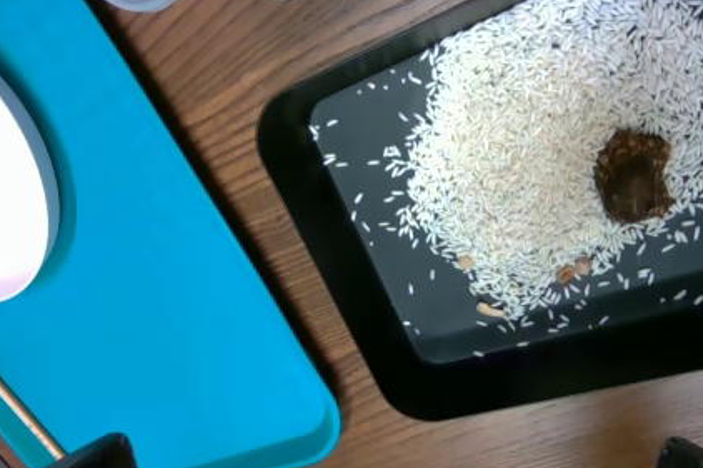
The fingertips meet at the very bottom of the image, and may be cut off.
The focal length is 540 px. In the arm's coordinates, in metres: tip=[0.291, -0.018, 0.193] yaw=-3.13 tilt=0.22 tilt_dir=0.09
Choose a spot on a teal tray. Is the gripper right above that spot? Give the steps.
Teal tray: pixel (142, 347)
Going straight down, the gripper lands at: (480, 171)
Offset right in the picture ≈ -0.228 m
Offset up in the picture ≈ -0.141 m
Picture right, in the arm's axes = (cos(yaw), sin(yaw)) = (cos(-3.13), sin(-3.13)) = (-1.000, -0.012)
Picture up, in the arm's axes = (-sin(yaw), cos(yaw)) = (0.012, -1.000)
Move = offset right × picture right + offset up × picture up = -0.228 × (-1.000, -0.012) + (-0.141) × (0.012, -1.000) = (0.226, 0.144) m
Goal = tip + move = (0.291, -0.018) + (0.226, 0.144) = (0.517, 0.126) m
Distance to move = √(0.226² + 0.144²) = 0.268 m
Lined up (within 0.02 m)? 0.268 ≥ 0.02, so no
